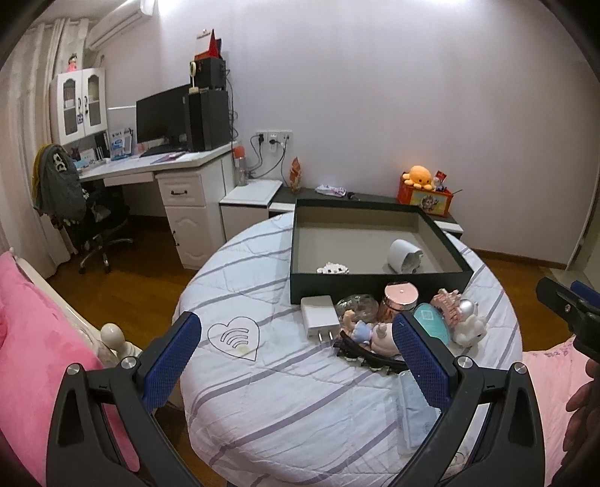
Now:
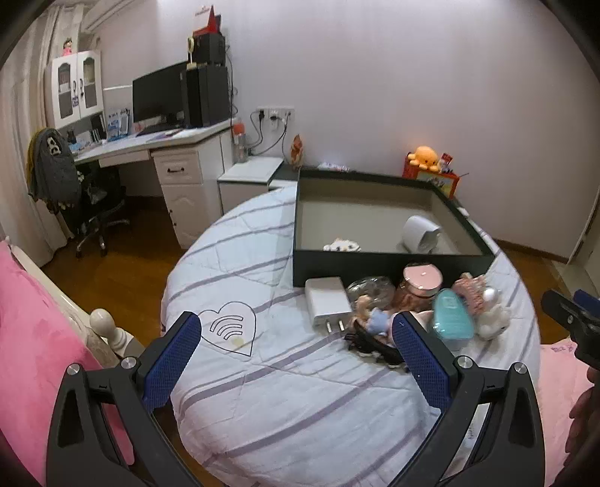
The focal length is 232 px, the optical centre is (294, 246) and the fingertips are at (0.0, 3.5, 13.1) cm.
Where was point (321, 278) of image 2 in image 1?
[314, 297]
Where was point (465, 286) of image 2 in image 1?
[442, 300]
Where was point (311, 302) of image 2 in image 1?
[306, 316]
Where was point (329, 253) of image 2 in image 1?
[321, 275]
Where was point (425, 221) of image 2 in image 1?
[408, 244]
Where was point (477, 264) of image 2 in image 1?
[457, 280]
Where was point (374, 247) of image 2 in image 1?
[361, 269]
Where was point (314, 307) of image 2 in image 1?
[308, 321]
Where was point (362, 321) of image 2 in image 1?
[348, 332]
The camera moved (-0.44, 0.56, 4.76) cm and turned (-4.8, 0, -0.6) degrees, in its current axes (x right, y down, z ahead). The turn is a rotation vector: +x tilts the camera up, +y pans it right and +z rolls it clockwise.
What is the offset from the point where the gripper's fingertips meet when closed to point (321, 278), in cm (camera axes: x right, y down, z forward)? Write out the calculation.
Same point in image 1: (314, 297)
Lens distortion: small
With the camera's turn undone = (314, 297) rotated by (4.8, 0, 0.6) degrees = (313, 277)
Shift in x = 313 - 321 = -8 px, too small to triangulate
Estimated depth ≈ 25.1 cm
Right of the camera = (x - centre x) * depth / focal length = (321 - 294) * 25.1 / 232 = 2.9 cm
Down from the camera = (y - centre y) * depth / focal length = (278 - 246) * 25.1 / 232 = 3.5 cm
Offset = (right, down, depth) - fingertips = (2.9, 3.5, 25.1) - (0.0, 3.5, 13.1) = (2.9, 0.0, 12.0) cm
Between the fingers? no
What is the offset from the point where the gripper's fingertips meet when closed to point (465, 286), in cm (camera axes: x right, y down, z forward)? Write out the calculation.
Same point in image 1: (442, 300)
Lens distortion: too large to triangulate
Estimated depth ≈ 20.6 cm
Right of the camera ≈ 19.4 cm
Down from the camera ≈ 4.5 cm
Offset = (right, down, depth) - fingertips = (19.4, 4.5, 20.6) - (0.0, 3.5, 13.1) = (19.4, 1.0, 7.5) cm
Between the fingers? no
